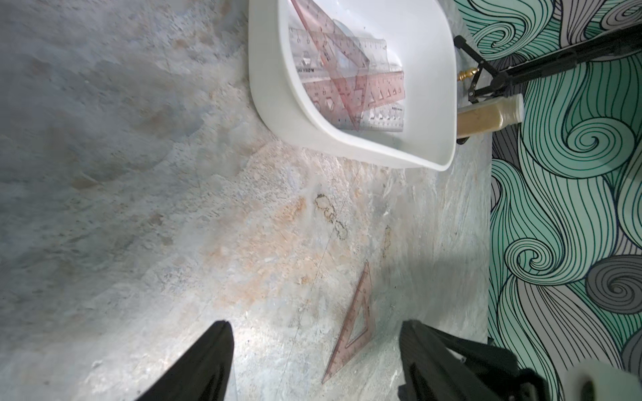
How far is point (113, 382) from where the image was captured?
11.7 cm

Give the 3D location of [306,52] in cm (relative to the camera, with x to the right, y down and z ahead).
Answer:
(-0.9, -12.3, 19.4)

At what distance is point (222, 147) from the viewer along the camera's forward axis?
15.3cm

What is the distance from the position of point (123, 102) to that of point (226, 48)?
7.3cm

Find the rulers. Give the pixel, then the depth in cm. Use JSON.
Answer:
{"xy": [347, 69], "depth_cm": 23.0}

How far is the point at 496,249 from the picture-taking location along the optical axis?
66.2 cm

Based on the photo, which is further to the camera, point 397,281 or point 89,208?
point 397,281

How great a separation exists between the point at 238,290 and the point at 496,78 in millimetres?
550

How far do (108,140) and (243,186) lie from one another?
0.244 ft

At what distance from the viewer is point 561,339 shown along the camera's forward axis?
0.558 metres

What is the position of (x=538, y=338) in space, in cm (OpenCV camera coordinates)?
(58.1, 32.9, 58.7)

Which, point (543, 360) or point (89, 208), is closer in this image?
point (89, 208)

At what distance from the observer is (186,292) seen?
13.9cm

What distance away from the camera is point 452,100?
266 mm

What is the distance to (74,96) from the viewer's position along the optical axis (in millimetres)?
108

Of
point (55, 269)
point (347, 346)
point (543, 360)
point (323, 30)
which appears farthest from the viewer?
point (543, 360)

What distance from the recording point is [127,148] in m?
0.120

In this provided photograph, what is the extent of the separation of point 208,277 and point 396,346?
0.882 ft
